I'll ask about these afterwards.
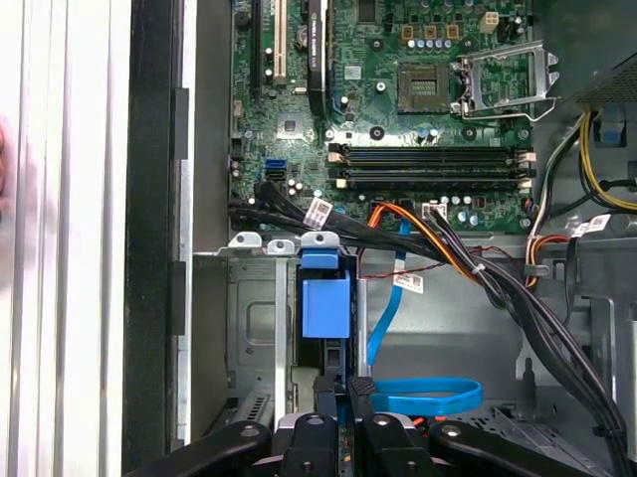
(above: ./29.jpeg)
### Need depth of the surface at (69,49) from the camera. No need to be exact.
It's roughly 355 millimetres from the lens.

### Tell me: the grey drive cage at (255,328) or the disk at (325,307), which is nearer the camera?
That would be the disk.

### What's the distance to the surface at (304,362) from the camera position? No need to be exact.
It's roughly 182 millimetres from the lens.

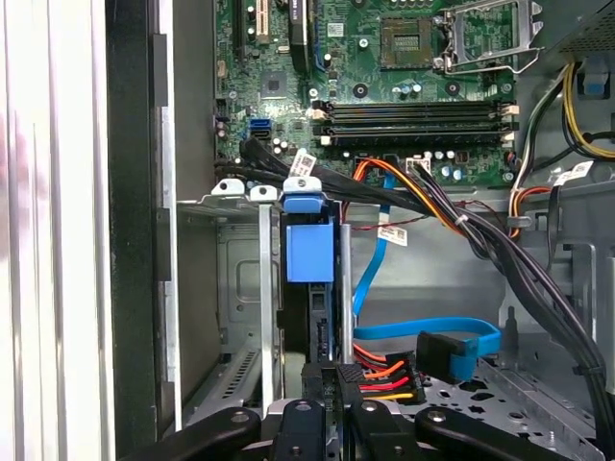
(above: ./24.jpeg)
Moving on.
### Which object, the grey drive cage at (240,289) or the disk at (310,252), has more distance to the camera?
The farther one is the grey drive cage.

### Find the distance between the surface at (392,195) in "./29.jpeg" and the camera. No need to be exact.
About 313 millimetres from the camera.

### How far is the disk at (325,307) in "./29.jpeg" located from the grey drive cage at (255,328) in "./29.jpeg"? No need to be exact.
167 millimetres or so.

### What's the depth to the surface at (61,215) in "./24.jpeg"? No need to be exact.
That's 342 millimetres.

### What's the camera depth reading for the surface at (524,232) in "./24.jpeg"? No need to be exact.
Somewhere near 279 millimetres.

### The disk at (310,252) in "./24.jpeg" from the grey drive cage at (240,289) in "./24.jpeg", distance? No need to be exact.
I'd say 169 millimetres.

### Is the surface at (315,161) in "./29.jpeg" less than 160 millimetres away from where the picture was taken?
No

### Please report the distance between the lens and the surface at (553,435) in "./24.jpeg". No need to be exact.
I'd say 206 millimetres.

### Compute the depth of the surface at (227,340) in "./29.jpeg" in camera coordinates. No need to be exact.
About 329 millimetres from the camera.

